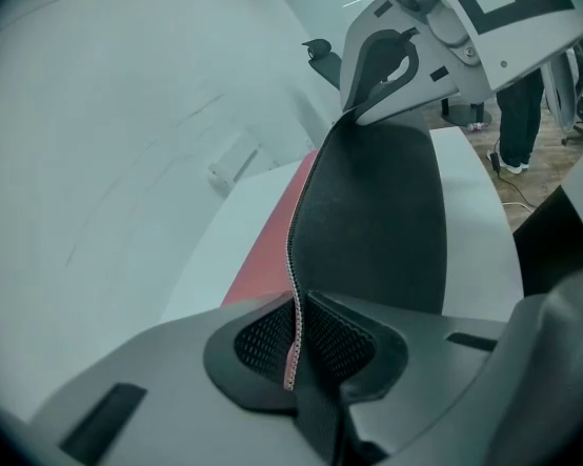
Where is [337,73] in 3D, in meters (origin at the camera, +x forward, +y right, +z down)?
(0.817, 0.337, -1.185)

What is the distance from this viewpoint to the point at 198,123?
1.750ft

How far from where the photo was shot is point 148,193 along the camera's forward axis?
16.37 inches

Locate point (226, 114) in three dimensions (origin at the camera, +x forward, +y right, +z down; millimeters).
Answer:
(639, -332, -588)

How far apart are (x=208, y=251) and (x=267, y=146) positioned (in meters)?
0.765

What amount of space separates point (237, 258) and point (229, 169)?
49.6cm

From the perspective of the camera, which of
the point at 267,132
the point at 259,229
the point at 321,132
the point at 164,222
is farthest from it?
the point at 321,132

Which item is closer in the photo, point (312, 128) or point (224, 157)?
point (224, 157)

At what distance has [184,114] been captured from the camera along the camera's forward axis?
48.1 cm

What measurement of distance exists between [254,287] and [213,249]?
202 mm

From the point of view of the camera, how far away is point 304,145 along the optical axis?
4.035ft

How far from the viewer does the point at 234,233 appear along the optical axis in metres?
0.339

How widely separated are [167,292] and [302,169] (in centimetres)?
57.6

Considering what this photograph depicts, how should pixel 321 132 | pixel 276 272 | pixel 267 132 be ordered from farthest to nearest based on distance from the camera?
pixel 321 132, pixel 267 132, pixel 276 272

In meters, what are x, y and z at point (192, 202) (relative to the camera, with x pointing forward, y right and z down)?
(0.541, -0.378, -0.109)

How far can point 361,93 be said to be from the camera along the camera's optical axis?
0.344 ft

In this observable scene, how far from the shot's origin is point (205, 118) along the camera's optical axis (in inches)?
21.92

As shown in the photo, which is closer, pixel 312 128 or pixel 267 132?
pixel 267 132

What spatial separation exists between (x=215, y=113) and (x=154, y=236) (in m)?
0.606

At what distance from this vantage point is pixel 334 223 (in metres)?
0.124

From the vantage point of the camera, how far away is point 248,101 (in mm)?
747

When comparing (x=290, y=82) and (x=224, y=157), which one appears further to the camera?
(x=290, y=82)

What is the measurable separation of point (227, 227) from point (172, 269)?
1.024 feet
